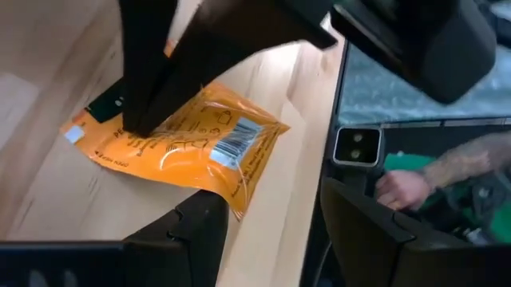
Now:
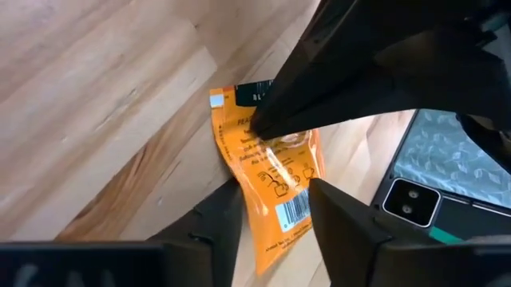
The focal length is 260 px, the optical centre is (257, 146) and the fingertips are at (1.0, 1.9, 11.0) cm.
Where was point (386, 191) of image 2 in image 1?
[333, 143]
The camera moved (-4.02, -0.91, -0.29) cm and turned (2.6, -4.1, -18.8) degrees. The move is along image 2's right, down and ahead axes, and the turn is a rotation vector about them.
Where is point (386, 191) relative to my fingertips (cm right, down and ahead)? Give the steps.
Same point in image 1: (333, 143)
Lens distortion: small
With the camera's turn undone = (333, 143) rotated by (-2.6, 4.1, 18.8) degrees = (348, 183)
Parallax in x = 348 − 386 = -38 px
Pixels from centre = 348 − 257 = 91 px
Depth = (focal length × move right − pixels from centre × move ahead) ÷ parallax = (260 × (-4.02) − 91 × (-0.29)) ÷ (-38) = (-1045.2 − (-26.39)) ÷ (-38) = -1018.81 ÷ (-38) = 26.8 cm
Right of the camera ≈ 13.4 cm
Down from the camera ≈ 4.8 cm
From the fingertips = (right, down, depth) − fingertips = (13.4, 4.8, 26.8) − (1.0, 1.9, 11.0) = (12.4, 2.9, 15.8) cm
Would the fingertips close on that exact spot? no
